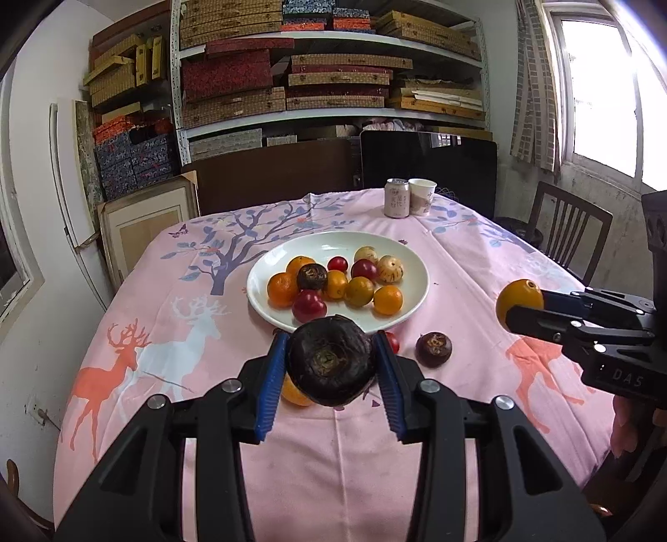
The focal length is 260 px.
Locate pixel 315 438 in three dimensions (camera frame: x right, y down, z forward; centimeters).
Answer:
(-1.2, 14.5, 19.4)

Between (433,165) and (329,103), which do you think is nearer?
(329,103)

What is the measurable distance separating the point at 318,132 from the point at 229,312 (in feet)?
4.074

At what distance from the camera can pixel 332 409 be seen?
22.0cm

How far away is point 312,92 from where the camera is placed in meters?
1.079

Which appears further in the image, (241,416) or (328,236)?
(328,236)

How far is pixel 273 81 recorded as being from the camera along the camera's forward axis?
0.994 m

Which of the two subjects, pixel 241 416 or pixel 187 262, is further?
pixel 187 262

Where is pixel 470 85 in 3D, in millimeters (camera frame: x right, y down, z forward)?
(996, -1339, 1241)

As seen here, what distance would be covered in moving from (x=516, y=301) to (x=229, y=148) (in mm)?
1374

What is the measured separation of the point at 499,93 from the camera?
1116mm

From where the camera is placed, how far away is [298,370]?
0.106 metres

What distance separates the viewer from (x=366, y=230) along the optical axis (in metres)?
0.553

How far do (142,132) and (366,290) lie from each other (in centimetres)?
161.5

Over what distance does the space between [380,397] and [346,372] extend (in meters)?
0.153

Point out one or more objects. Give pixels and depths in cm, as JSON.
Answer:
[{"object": "drink can", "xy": [396, 198], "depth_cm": 58.3}, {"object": "orange", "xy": [518, 299], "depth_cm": 13.4}, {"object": "paper cup", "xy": [421, 195], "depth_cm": 58.2}, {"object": "large dark brown fruit", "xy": [331, 360], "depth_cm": 10.7}, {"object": "white plate", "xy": [417, 271], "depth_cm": 35.9}, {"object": "pink deer tablecloth", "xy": [333, 458], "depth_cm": 17.6}]

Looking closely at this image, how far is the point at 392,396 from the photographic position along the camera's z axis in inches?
3.09

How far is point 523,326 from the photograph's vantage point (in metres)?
0.123
